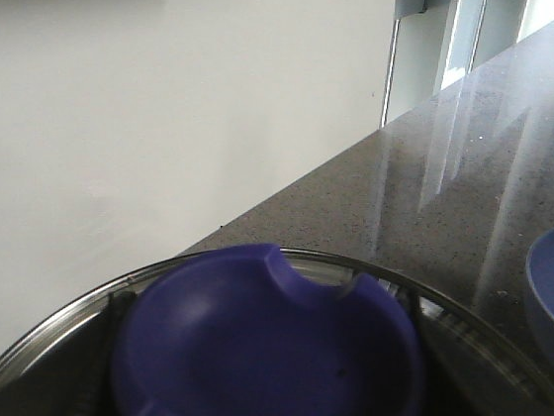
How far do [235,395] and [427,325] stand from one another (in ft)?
0.135

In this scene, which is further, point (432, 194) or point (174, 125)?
point (432, 194)

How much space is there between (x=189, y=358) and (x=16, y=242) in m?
0.288

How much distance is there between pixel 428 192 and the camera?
598mm

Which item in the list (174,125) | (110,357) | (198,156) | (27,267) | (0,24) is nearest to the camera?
(110,357)

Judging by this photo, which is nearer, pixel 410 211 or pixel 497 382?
pixel 497 382

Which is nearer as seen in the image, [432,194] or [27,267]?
[27,267]

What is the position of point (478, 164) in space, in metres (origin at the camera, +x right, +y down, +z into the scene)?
(0.270, -0.058, 0.664)

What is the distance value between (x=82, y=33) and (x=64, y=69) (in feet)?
0.091

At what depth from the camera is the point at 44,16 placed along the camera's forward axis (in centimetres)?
30.3

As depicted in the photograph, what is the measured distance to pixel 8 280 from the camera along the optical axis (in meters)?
0.347

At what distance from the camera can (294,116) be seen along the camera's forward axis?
1.837ft

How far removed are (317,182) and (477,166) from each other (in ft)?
0.730

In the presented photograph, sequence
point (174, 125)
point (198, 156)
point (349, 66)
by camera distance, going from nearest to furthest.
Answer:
point (174, 125) < point (198, 156) < point (349, 66)

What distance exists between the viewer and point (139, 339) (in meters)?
0.101

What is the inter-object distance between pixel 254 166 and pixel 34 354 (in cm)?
45.8

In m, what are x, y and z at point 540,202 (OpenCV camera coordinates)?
(0.309, -0.007, 0.586)

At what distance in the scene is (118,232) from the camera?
1.345ft

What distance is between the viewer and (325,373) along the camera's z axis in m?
0.104

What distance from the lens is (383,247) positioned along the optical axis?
50.5 centimetres

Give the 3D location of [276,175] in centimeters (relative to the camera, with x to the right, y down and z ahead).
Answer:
(-0.1, -3.8, 57.5)

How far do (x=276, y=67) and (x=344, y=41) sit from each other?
0.133 m

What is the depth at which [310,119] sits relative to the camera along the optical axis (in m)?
0.589
